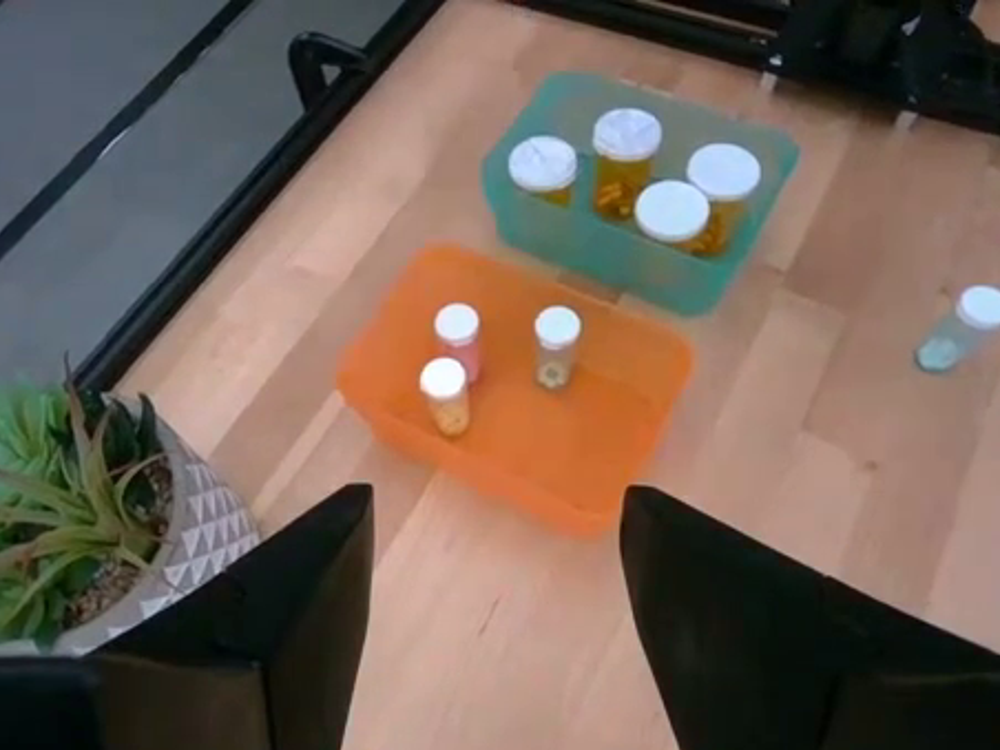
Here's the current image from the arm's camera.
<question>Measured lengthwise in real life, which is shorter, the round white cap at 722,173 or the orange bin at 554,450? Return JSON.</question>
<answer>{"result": "round white cap"}</answer>
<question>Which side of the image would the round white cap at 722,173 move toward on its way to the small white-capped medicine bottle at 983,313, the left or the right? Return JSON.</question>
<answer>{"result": "right"}</answer>
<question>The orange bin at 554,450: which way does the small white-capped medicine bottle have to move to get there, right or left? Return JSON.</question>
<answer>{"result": "left"}</answer>
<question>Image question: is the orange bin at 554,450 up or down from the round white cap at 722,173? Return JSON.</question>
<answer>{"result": "down"}</answer>
